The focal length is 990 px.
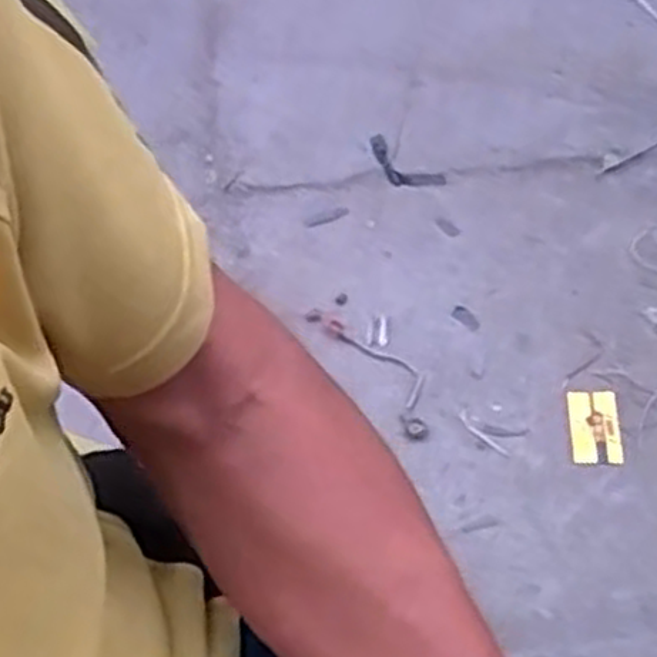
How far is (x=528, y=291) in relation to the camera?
3.701 ft

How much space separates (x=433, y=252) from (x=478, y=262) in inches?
2.10

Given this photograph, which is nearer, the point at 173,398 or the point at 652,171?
the point at 173,398

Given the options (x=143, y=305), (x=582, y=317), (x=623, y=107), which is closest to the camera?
(x=143, y=305)

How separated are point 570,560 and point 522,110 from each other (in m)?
0.620

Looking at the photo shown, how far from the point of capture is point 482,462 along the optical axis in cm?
99.4

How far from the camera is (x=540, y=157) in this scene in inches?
48.61

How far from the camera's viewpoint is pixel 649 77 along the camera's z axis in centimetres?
128.4

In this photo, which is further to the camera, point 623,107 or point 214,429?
point 623,107

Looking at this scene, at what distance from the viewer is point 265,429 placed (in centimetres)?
39.3

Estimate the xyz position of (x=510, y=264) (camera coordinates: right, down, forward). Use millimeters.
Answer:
(217, -76, 1164)

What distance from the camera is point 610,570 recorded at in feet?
2.997

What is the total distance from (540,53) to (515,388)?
53.8 cm

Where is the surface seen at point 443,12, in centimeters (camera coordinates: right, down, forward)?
(16.5, -44.8, 140.4)

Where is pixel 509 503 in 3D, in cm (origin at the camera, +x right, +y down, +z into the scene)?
(18.0, 17.4, 96.7)

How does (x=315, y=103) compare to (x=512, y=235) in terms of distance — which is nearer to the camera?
(x=512, y=235)

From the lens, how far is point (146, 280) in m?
0.345

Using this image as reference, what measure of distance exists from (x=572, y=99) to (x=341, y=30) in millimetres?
334

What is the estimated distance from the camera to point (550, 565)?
3.045 ft

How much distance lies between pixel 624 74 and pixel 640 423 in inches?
20.93

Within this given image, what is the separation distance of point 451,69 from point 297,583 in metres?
1.067

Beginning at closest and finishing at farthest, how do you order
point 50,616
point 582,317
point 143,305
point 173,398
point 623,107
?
1. point 50,616
2. point 143,305
3. point 173,398
4. point 582,317
5. point 623,107

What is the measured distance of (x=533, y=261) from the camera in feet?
3.809
